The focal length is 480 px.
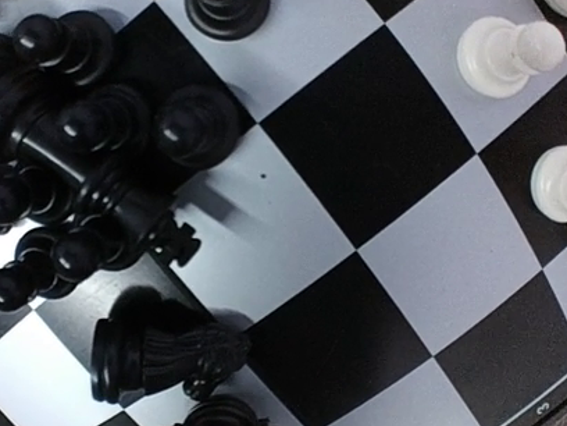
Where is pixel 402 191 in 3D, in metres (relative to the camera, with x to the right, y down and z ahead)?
(0.024, -0.004, 0.092)

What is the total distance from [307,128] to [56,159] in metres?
0.05

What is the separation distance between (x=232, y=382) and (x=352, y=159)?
2.11 inches

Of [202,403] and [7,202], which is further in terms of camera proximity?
[202,403]

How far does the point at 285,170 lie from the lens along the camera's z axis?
9.1cm

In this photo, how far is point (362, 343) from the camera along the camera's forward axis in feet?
0.33

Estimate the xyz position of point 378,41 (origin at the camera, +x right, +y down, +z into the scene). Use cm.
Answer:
(1.9, -3.2, 8.6)

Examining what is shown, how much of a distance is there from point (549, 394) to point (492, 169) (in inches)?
2.44

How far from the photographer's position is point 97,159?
7.6 centimetres

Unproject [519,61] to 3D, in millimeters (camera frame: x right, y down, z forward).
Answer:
(40, -25, 71)

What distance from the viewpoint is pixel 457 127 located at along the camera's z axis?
0.09 meters

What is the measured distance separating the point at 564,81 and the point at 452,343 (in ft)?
0.20

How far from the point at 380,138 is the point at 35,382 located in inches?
3.78

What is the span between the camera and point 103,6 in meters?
0.08

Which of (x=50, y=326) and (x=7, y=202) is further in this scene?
(x=50, y=326)

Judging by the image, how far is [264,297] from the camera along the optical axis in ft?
0.32

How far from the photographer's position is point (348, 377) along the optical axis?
0.10 meters

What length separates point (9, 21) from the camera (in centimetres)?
8.3

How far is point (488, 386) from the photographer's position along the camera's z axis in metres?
0.10

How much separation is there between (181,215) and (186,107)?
2.9 centimetres
